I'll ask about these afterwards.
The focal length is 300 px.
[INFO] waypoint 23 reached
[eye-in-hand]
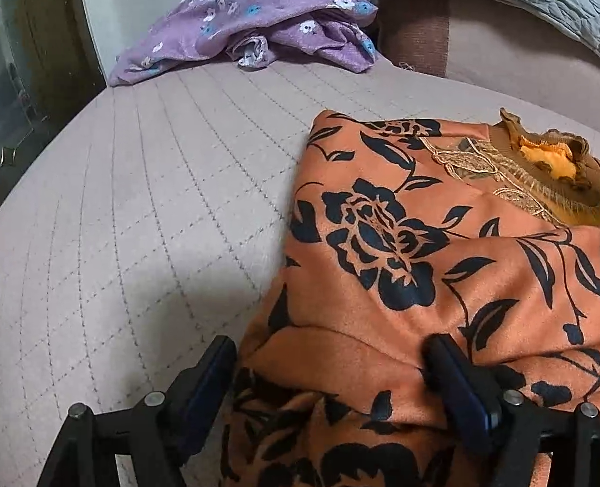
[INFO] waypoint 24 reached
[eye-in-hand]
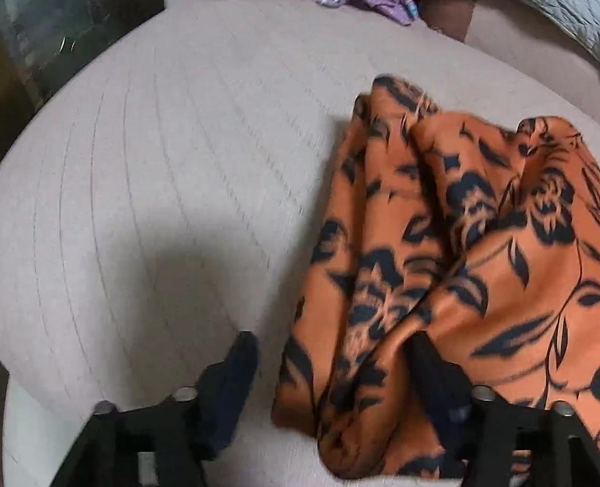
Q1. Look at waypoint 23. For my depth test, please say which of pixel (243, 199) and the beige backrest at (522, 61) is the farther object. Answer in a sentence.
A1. The beige backrest at (522, 61) is the farther one.

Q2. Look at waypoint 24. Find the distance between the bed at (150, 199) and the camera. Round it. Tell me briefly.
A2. 7 inches, roughly.

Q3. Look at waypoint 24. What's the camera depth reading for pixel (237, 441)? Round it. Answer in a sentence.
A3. Its depth is about 5 inches.

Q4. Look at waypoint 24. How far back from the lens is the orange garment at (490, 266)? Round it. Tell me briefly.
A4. 4 inches or so.

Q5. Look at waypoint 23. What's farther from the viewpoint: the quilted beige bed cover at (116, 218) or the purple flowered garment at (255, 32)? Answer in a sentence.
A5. The purple flowered garment is further away.

